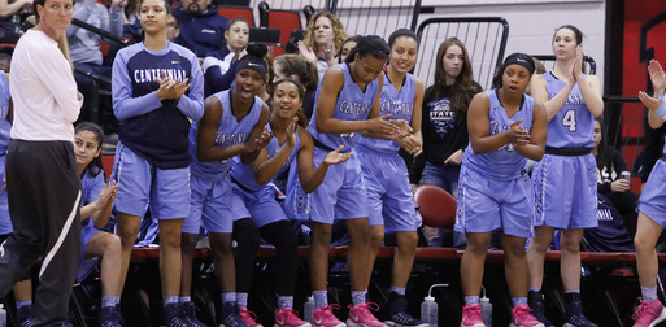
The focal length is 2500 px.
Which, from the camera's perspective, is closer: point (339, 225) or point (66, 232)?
point (66, 232)

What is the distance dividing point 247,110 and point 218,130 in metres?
0.26

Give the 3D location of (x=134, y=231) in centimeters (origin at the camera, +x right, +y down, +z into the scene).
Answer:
(-105, 36, 1317)

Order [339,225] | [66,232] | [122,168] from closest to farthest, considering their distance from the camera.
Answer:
[66,232] < [122,168] < [339,225]

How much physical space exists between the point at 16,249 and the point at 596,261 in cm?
606

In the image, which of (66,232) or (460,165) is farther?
(460,165)

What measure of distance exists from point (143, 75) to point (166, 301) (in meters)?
1.27

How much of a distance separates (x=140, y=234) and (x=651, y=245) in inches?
120

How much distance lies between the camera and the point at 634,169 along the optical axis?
21.2 meters

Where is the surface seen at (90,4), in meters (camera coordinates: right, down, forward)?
(-1.92, -1.26, 19.75)

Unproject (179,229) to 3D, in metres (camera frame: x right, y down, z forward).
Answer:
(-0.82, 0.35, 13.37)

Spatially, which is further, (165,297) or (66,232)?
(165,297)

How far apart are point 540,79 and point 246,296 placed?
8.76ft

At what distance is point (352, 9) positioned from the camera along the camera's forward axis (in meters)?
26.4

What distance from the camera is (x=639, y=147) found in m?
23.7

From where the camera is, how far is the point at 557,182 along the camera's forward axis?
49.9 feet

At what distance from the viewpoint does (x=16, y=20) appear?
1886 cm

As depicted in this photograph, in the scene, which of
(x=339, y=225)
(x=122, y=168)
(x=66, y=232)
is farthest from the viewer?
(x=339, y=225)

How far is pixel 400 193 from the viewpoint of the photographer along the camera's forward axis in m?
14.9

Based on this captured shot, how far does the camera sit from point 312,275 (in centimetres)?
1449

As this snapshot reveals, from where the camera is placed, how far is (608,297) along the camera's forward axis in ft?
53.7

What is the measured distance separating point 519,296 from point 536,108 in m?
1.14

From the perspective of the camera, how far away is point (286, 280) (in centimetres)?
1425
